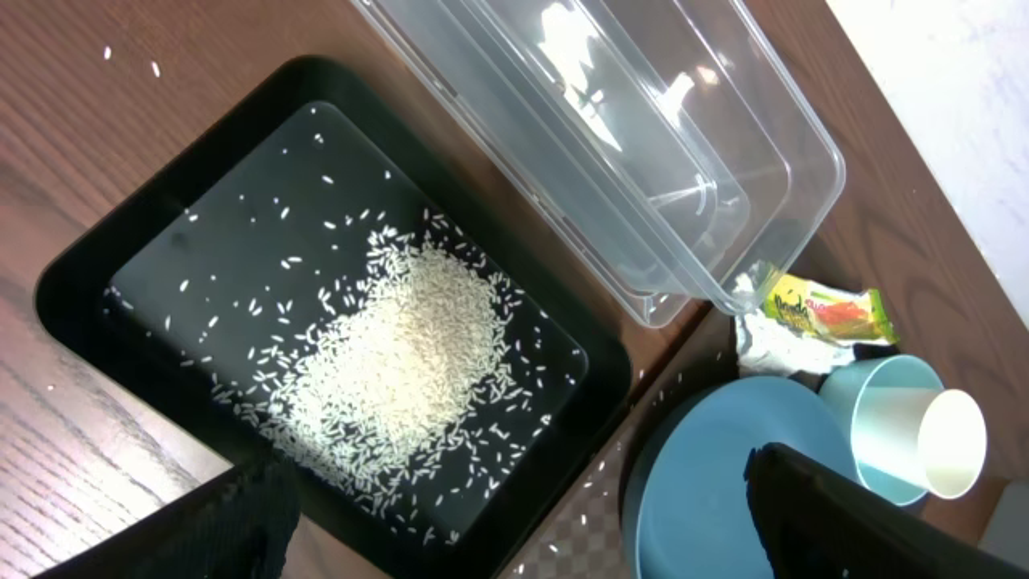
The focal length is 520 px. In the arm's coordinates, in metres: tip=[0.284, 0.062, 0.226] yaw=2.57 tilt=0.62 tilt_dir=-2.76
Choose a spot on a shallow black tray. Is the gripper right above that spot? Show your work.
Shallow black tray: pixel (102, 332)
Where the gripper would land: (366, 358)
Error right in the picture ≈ -0.131 m
Error up in the picture ≈ 0.017 m
Picture right, in the arm's axes = (cos(yaw), sin(yaw)) = (cos(2.57), sin(2.57)) = (-0.841, 0.541)
Picture up, in the arm's axes = (-sin(yaw), cos(yaw)) = (-0.541, -0.841)
Move = error right · picture right + error up · picture up = -0.131 · (-0.841, 0.541) + 0.017 · (-0.541, -0.841) = (0.101, -0.085) m
Goal = tip + move = (0.284, 0.062) + (0.101, -0.085) = (0.385, -0.023) m
Distance to move = √(0.101² + (-0.085)²) = 0.132 m
Lined up (within 0.02 m)? 0.132 ≥ 0.02, so no
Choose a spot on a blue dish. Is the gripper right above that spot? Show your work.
Blue dish: pixel (687, 523)
Where the gripper would land: (366, 358)
Error right in the picture ≈ 0.234 m
Error up in the picture ≈ -0.130 m
Picture right, in the arm's axes = (cos(yaw), sin(yaw)) = (cos(2.57), sin(2.57)) = (-0.841, 0.541)
Picture up, in the arm's axes = (-sin(yaw), cos(yaw)) = (-0.541, -0.841)
Move = error right · picture right + error up · picture up = 0.234 · (-0.841, 0.541) + (-0.130) · (-0.541, -0.841) = (-0.126, 0.236) m
Goal = tip + move = (0.284, 0.062) + (-0.126, 0.236) = (0.158, 0.298) m
Distance to move = √((-0.126)² + 0.236²) = 0.268 m
Lined up (within 0.02 m)? 0.268 ≥ 0.02, so no
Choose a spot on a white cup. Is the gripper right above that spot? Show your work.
White cup: pixel (920, 427)
Where the gripper would land: (366, 358)
Error right in the picture ≈ 0.365 m
Error up in the picture ≈ -0.050 m
Picture right, in the arm's axes = (cos(yaw), sin(yaw)) = (cos(2.57), sin(2.57)) = (-0.841, 0.541)
Picture up, in the arm's axes = (-sin(yaw), cos(yaw)) = (-0.541, -0.841)
Move = error right · picture right + error up · picture up = 0.365 · (-0.841, 0.541) + (-0.050) · (-0.541, -0.841) = (-0.280, 0.240) m
Goal = tip + move = (0.284, 0.062) + (-0.280, 0.240) = (0.004, 0.302) m
Distance to move = √((-0.280)² + 0.240²) = 0.369 m
Lined up (within 0.02 m)? 0.369 ≥ 0.02, so no
